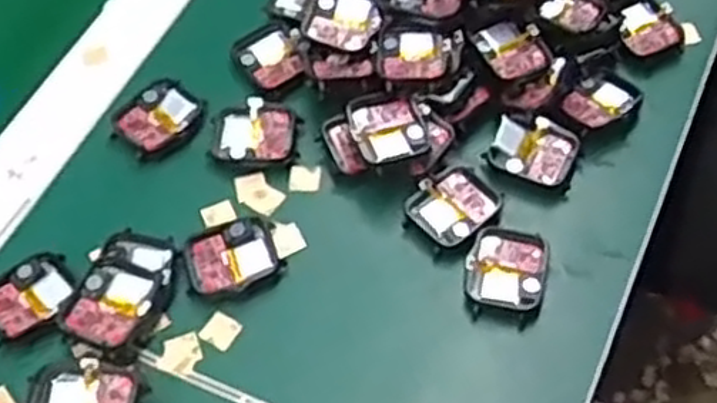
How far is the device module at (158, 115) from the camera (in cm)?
50.4
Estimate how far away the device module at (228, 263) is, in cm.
46.2
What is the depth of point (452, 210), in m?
0.471
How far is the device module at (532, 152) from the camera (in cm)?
49.4
